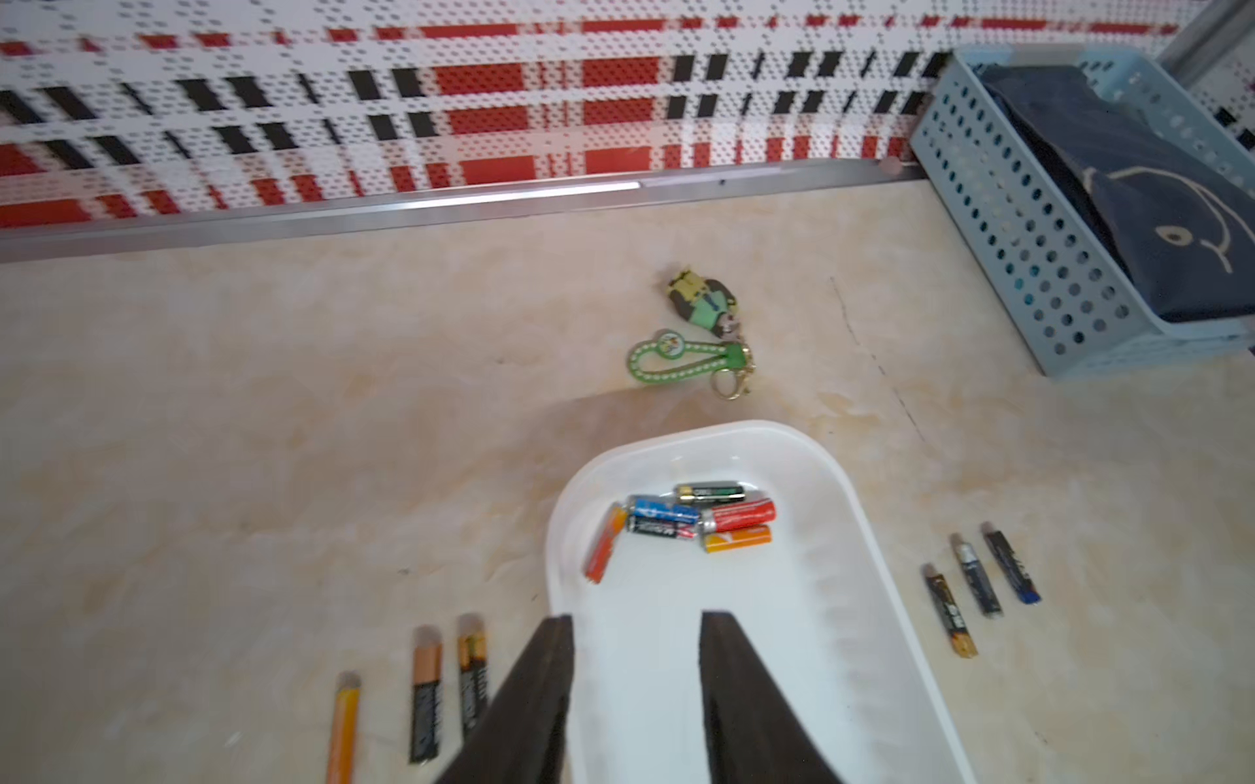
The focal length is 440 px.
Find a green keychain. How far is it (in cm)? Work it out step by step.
Pixel: (729, 357)
Opposite edges: (632, 349), (751, 374)
Size in the image = √((751 − 632)² + (374 − 349)²) = 122 px
Real size ≈ 9.2 cm
Depth = focal length × real size ÷ size in the image = 440 × 9.2 ÷ 122 = 33.2 cm
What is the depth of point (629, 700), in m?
0.24
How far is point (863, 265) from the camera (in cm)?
39.6
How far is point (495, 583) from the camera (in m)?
0.26
